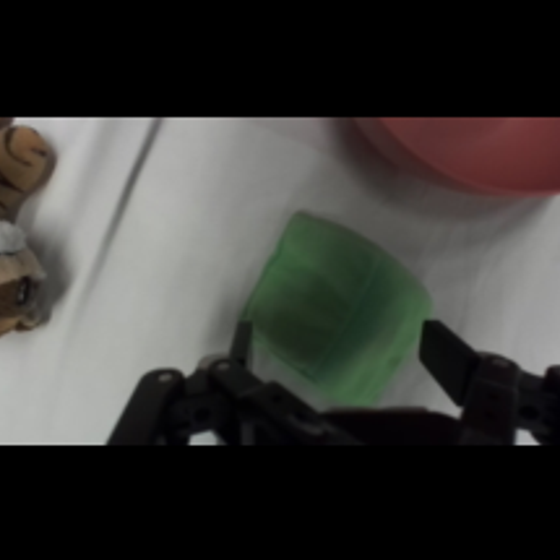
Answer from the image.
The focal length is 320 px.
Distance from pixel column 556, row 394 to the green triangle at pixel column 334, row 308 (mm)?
94mm.
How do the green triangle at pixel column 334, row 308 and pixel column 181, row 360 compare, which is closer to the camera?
The green triangle at pixel column 334, row 308.
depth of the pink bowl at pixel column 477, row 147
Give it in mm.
192mm.
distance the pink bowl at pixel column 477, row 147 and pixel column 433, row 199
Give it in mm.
39mm.
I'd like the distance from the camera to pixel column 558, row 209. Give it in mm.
203mm.
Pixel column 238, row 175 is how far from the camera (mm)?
192mm.
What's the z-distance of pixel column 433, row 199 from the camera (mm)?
199mm.
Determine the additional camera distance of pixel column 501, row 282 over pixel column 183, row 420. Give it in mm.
108mm.
